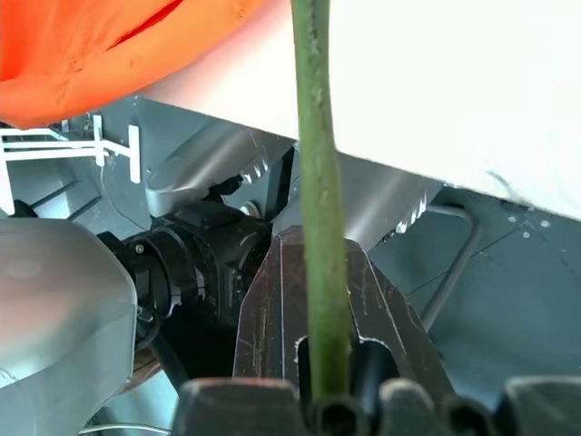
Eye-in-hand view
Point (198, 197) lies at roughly 439 millimeters from the camera.
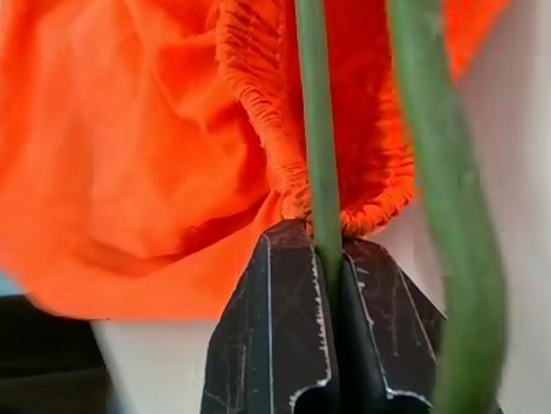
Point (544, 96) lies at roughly 138 millimeters from the camera.
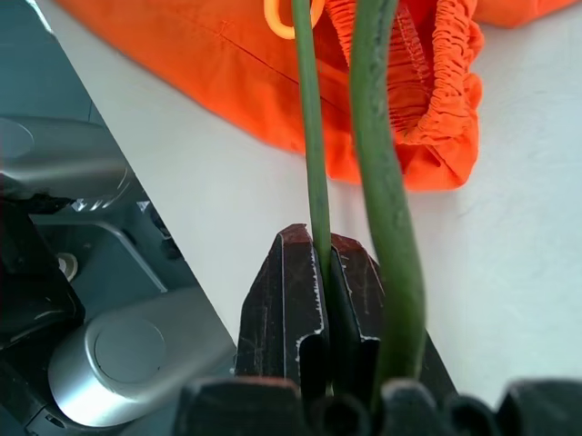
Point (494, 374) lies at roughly 169 millimeters from the camera.
